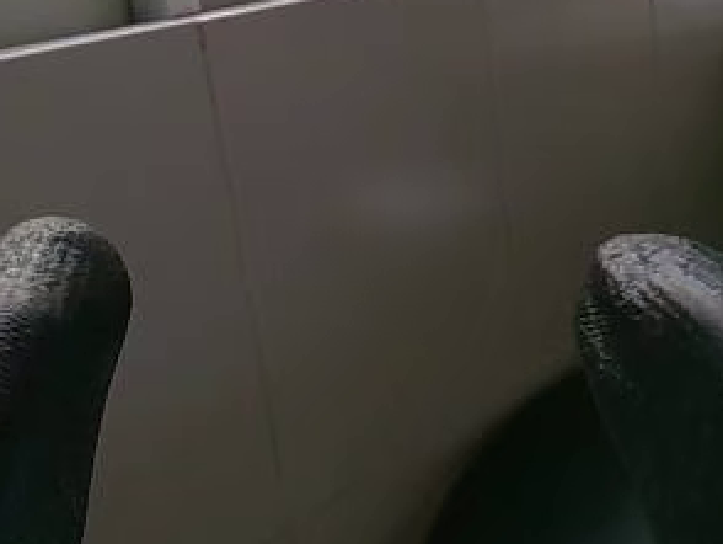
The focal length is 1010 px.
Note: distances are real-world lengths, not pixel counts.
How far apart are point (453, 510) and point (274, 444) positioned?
97 millimetres

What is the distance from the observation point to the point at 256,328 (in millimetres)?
438

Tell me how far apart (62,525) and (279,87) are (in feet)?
1.204

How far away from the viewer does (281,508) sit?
460mm

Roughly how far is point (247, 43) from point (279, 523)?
0.697 ft

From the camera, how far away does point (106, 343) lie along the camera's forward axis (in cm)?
9.4

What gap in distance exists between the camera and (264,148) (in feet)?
1.411

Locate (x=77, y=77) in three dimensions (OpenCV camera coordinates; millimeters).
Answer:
(-104, -71, 357)

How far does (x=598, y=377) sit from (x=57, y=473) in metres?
0.054

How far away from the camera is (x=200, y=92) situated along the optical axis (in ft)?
1.314

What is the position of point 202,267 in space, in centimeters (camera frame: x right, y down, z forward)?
(-6.5, -0.2, 41.2)

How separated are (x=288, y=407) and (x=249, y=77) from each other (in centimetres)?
14.8

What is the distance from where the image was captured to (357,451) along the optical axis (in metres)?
0.493

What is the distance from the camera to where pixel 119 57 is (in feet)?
1.213

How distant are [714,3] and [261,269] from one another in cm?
49.5

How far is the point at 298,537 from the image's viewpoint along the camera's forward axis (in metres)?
0.470

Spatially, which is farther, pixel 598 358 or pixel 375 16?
pixel 375 16

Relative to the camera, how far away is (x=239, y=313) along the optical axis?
430mm

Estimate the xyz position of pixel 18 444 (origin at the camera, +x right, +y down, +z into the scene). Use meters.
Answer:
(-0.023, 0.012, 0.068)

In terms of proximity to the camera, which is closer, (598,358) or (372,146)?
(598,358)
